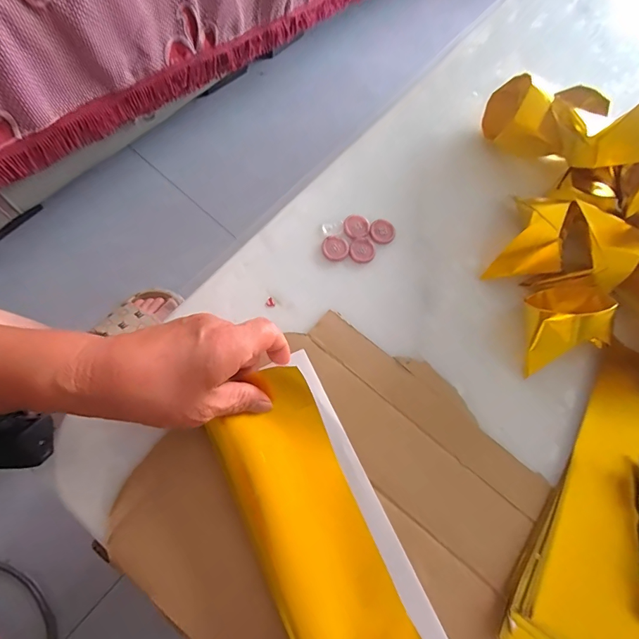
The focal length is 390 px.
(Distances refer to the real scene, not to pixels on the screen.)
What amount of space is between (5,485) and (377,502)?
2.124ft

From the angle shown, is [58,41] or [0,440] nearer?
[0,440]

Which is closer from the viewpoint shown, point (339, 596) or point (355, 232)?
point (339, 596)

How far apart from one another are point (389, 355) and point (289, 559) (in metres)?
0.18

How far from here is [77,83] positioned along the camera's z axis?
1.979 ft

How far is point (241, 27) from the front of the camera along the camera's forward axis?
2.446 feet

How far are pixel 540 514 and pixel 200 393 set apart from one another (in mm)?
282

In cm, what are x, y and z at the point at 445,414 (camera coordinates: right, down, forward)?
(10.8, 8.1, 33.8)

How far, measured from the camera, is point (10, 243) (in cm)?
79.9

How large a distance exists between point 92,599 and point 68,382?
25.06 inches

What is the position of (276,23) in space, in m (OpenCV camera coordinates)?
(-0.089, -0.610, 0.812)

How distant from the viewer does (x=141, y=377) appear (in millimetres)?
223

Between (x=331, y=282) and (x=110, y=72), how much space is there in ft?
1.83

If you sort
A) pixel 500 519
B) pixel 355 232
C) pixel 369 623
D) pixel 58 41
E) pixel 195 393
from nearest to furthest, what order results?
1. pixel 195 393
2. pixel 369 623
3. pixel 500 519
4. pixel 355 232
5. pixel 58 41

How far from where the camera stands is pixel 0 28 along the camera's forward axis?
501 mm

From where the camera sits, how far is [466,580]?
11.60 inches

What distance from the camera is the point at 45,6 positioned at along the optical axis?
51.2cm

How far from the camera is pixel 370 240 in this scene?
38.5 cm

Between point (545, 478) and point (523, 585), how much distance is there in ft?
0.27

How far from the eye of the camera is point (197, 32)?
0.70m

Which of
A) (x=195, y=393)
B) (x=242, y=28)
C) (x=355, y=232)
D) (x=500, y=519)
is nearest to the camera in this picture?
(x=195, y=393)

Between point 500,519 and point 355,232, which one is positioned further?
point 355,232

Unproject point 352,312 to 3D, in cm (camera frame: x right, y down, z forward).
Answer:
(3.1, -0.6, 36.2)
